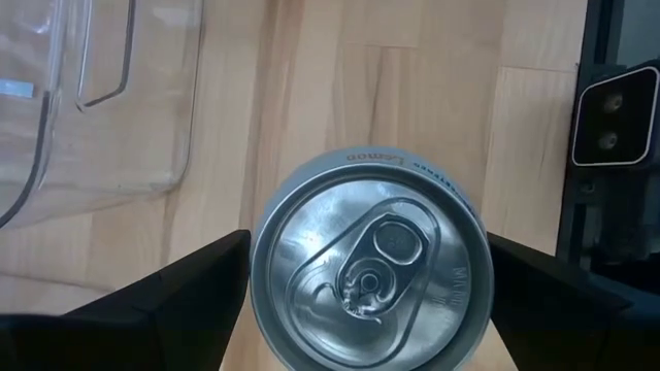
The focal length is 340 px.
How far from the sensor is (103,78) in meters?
0.207

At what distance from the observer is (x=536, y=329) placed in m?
0.078

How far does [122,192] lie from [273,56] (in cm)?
12.7

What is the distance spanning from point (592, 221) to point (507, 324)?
13.9 centimetres

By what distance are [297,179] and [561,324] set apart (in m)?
0.069

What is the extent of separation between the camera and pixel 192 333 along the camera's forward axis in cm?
6.9

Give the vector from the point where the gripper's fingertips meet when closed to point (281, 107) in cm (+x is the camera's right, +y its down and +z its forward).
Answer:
(-4.1, -6.8, 9.0)

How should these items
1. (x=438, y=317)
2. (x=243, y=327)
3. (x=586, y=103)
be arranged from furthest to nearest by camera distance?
1. (x=243, y=327)
2. (x=586, y=103)
3. (x=438, y=317)

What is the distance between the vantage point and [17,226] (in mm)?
213

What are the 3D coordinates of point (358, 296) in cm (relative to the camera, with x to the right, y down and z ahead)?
(0.6, 2.7, 8.3)

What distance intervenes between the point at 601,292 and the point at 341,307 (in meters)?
0.054

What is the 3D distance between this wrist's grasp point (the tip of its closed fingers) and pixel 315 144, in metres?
0.102

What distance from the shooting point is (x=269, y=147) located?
20.0 centimetres

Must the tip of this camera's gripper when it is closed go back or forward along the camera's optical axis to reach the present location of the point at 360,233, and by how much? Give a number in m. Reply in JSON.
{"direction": "back", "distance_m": 0.024}

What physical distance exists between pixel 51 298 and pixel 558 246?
0.313 metres

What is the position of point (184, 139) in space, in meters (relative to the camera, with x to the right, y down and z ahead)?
(-0.091, -0.030, 0.204)

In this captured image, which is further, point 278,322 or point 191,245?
point 191,245

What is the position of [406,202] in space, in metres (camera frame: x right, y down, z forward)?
(0.019, 0.003, 0.086)

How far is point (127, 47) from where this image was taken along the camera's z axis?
20.6 centimetres

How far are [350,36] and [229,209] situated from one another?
4.96 inches

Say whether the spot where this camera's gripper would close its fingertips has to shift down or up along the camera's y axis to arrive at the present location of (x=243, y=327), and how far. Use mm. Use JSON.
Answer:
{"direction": "down", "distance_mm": 65}

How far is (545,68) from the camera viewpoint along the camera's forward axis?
7.42 inches

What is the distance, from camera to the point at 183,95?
0.669ft

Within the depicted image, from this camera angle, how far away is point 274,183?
0.656ft

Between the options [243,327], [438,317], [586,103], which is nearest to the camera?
[438,317]

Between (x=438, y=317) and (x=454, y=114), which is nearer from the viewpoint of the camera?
(x=438, y=317)
